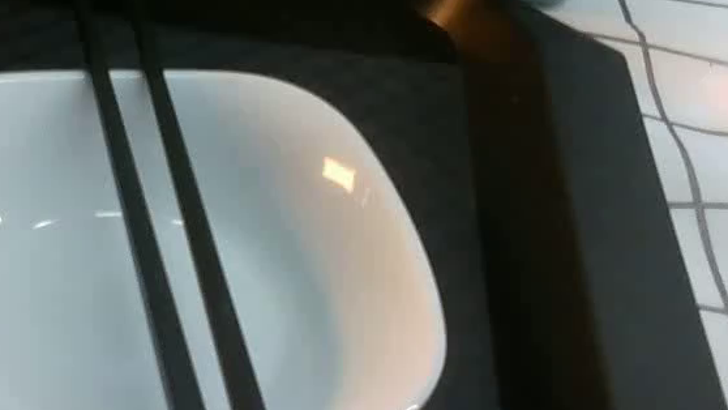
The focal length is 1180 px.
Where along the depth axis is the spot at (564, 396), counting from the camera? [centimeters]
About 25.3 cm
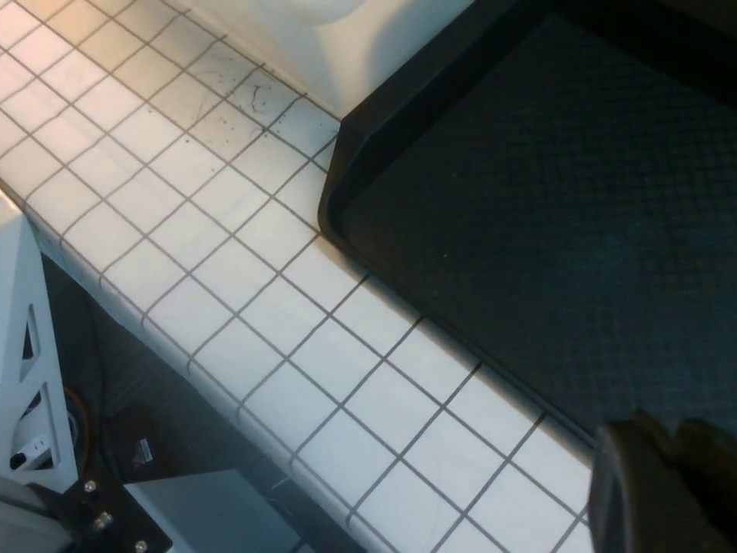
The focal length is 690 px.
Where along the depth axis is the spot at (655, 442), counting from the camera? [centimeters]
About 11.2 cm
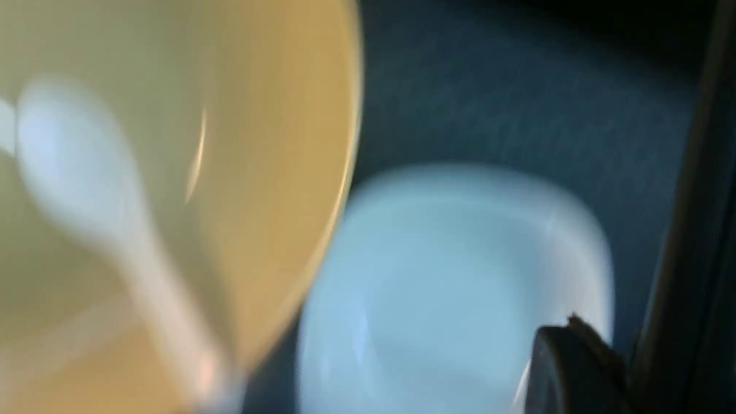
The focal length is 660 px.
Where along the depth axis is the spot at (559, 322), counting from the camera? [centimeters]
About 29.2 cm
